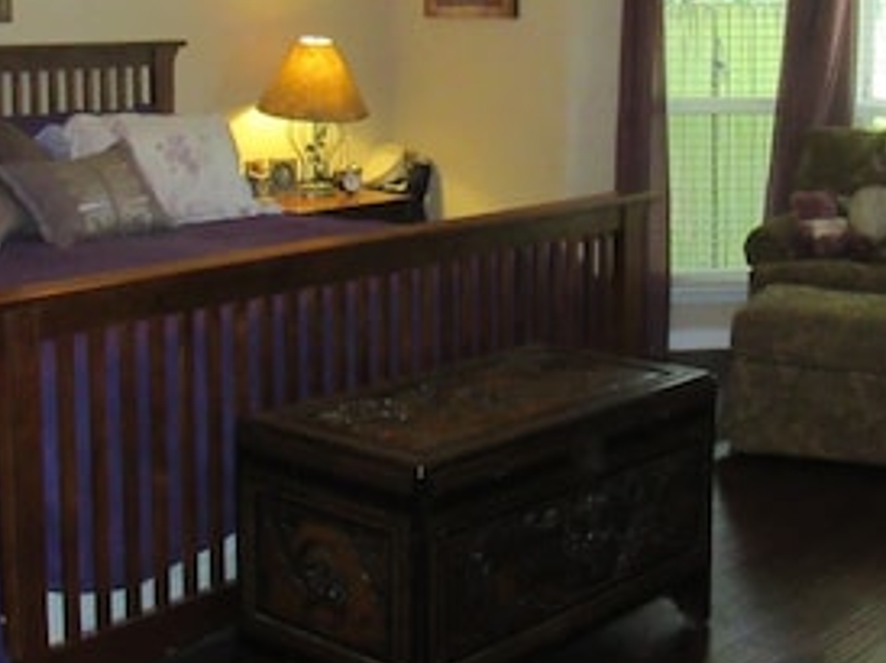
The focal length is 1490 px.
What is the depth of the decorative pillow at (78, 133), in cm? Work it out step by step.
Opposite edges: (36, 141), (118, 129)
Actual span ~ 25.2 cm
Apparent span = sqrt((118 - 36)**2 + (141 - 129)**2) = 83 px
Distance = focal length * actual span / apparent span = 1490 * 25.2 / 83 = 452.4 cm
